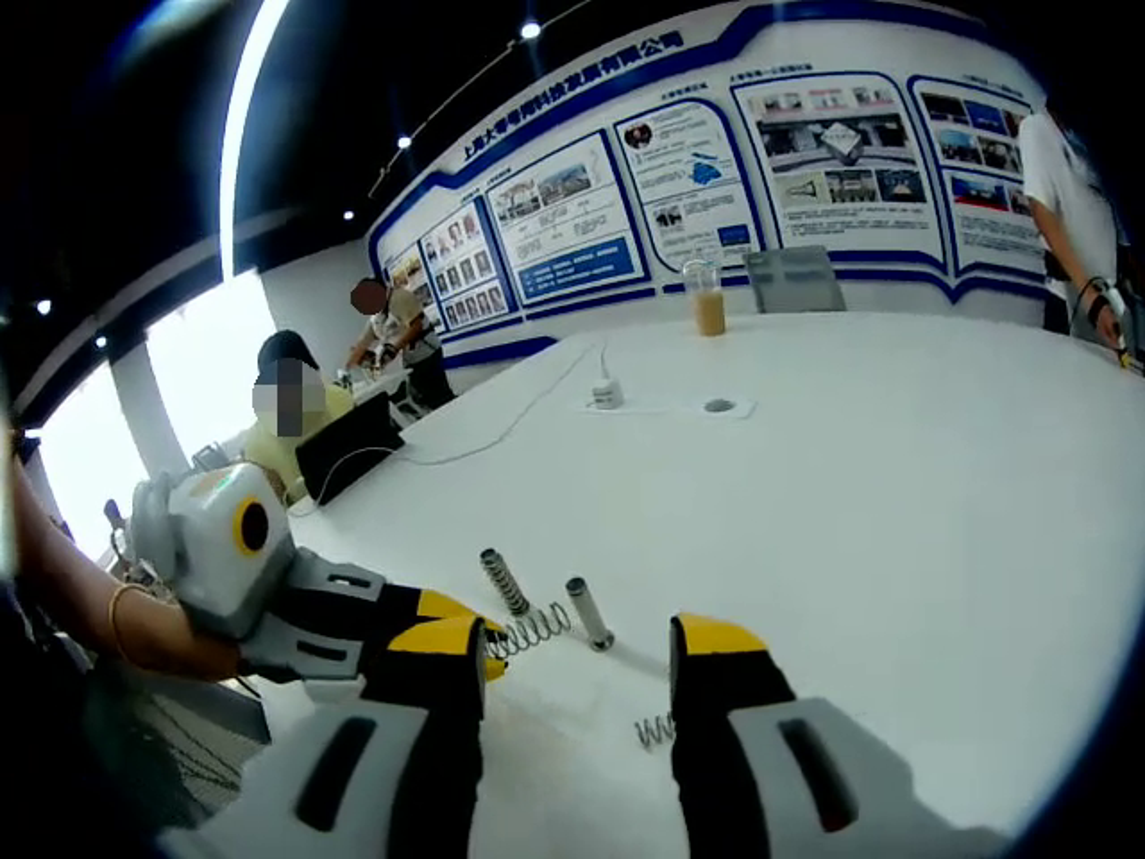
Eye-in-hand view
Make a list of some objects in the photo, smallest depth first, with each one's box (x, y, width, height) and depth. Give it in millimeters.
metal cylinder: [565, 576, 50, 75]; 205 mm
white charger: [592, 378, 32, 32]; 542 mm
black laptop: [295, 392, 109, 113]; 614 mm
gray chair: [744, 245, 102, 68]; 1363 mm
gray chair: [390, 378, 39, 52]; 2294 mm

